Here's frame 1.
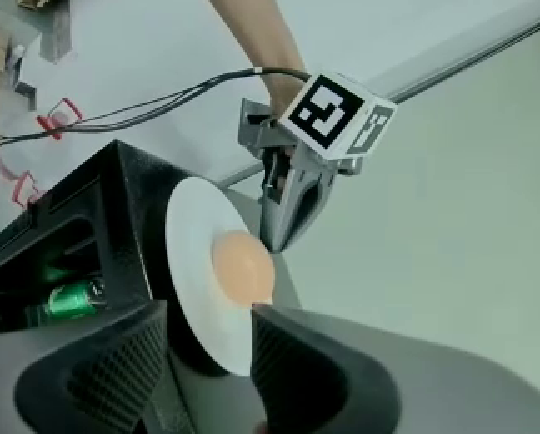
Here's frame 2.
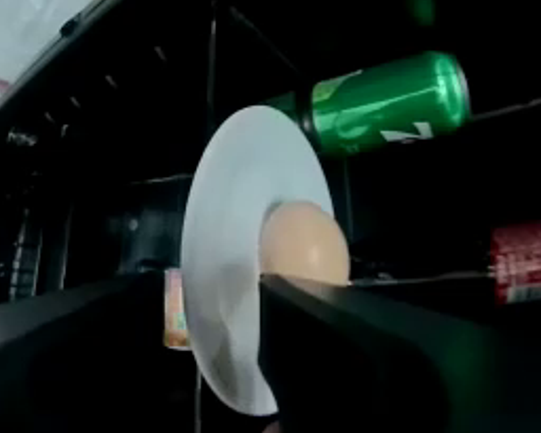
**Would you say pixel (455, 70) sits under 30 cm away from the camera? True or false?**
true

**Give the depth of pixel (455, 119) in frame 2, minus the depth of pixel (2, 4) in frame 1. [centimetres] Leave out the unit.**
-32.4

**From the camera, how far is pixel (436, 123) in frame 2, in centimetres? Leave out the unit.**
20.1

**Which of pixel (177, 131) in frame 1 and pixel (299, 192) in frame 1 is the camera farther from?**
pixel (177, 131) in frame 1

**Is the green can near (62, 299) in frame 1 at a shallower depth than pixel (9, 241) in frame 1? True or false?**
false

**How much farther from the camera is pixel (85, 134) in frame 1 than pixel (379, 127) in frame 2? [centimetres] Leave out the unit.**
50.8

